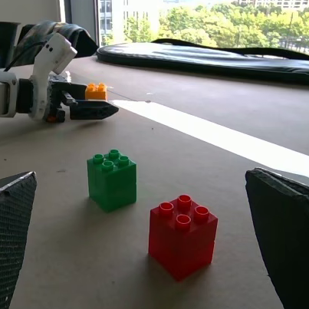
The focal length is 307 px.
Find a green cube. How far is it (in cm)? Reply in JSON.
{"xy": [112, 181], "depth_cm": 24.5}
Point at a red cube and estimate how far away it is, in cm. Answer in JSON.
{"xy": [182, 234], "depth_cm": 17.7}
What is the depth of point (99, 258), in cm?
20.8
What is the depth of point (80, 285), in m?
0.187
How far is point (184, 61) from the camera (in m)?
0.704
